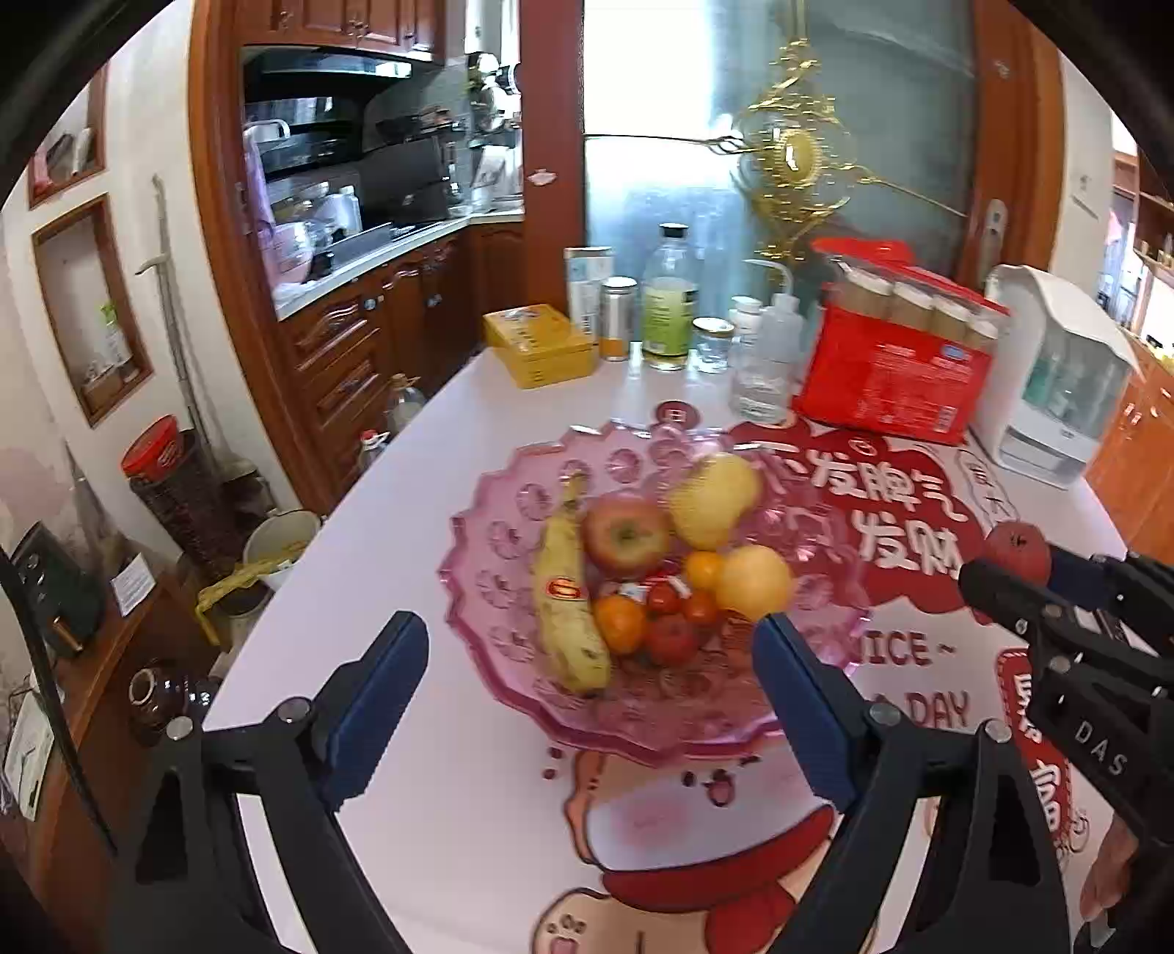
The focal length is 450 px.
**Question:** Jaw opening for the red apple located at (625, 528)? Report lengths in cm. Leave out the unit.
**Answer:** 6.3

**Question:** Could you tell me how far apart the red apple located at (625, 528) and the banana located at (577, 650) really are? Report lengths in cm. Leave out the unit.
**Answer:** 9.9

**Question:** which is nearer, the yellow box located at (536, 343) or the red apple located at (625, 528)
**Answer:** red apple

